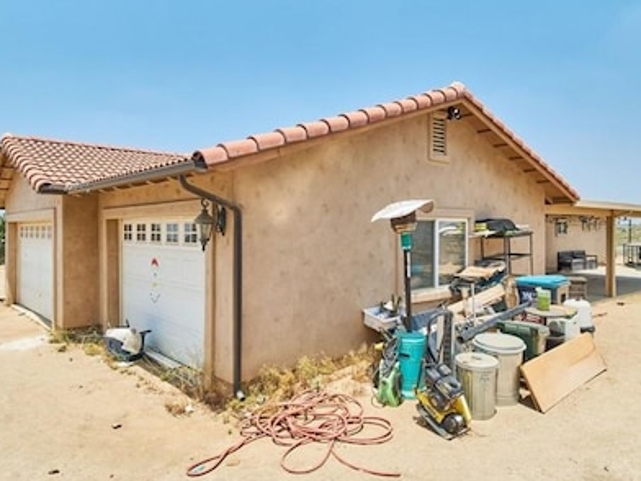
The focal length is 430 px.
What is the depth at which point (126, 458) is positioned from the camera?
4591 millimetres

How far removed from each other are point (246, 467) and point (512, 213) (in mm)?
8916

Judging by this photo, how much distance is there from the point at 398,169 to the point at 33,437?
680cm

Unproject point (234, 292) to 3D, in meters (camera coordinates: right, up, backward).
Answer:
(-1.19, -0.71, -5.88)

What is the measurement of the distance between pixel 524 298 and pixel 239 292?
598 cm

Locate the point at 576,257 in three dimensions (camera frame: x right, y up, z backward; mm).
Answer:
(13111, -868, -22043)

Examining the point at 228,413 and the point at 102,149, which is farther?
the point at 102,149

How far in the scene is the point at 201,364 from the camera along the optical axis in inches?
265

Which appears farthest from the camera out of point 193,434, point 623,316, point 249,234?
point 623,316

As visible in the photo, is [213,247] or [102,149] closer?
[213,247]

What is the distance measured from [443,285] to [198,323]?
4941 millimetres

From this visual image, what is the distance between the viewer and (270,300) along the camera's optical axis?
20.7ft

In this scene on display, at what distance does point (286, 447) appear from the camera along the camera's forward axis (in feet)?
15.4

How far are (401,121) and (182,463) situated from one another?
6525mm

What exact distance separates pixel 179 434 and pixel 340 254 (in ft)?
11.7

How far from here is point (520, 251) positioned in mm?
11110

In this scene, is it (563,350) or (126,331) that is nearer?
(563,350)

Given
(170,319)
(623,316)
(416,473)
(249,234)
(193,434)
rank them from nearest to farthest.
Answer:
(416,473), (193,434), (249,234), (170,319), (623,316)

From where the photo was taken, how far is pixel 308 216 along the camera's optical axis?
22.2 feet

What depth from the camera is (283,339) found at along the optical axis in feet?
21.2

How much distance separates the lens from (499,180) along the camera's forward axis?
10328mm

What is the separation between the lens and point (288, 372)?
625cm

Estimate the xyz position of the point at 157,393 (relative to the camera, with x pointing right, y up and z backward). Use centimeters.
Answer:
(-246, -230, -643)
